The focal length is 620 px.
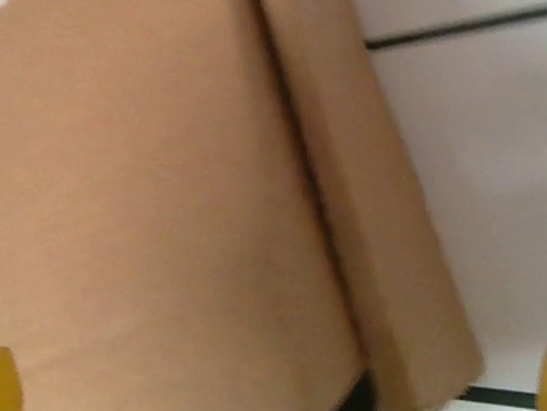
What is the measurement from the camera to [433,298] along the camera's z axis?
6.17 inches

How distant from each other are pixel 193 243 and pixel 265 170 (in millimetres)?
25

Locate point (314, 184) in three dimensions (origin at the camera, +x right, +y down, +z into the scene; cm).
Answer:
(0.9, -0.5, 14.3)

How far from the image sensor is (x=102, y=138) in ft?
0.553

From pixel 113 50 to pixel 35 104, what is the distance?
36 millimetres

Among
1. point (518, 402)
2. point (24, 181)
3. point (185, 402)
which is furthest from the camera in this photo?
point (24, 181)

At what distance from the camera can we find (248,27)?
0.147 meters

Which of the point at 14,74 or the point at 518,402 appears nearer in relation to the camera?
the point at 518,402

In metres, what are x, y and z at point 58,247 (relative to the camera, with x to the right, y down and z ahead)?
(-0.060, 0.011, 0.173)

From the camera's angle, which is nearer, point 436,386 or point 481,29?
point 436,386

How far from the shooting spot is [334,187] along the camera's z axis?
5.56 inches

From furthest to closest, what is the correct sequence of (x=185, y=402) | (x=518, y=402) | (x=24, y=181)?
(x=24, y=181) → (x=518, y=402) → (x=185, y=402)

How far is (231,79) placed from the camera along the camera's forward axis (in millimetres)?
145

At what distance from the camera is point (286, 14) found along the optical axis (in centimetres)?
14.8

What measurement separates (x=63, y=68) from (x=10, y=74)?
0.094ft

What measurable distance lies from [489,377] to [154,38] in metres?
0.125

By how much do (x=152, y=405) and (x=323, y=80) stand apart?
8.5 cm

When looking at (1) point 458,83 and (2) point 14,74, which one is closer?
(1) point 458,83

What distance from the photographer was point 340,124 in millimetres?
149

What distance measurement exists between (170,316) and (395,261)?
5.4 cm

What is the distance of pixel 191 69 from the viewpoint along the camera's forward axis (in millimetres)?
152

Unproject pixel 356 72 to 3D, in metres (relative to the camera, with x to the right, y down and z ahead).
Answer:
(0.023, -0.037, 0.172)

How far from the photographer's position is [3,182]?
19.4cm
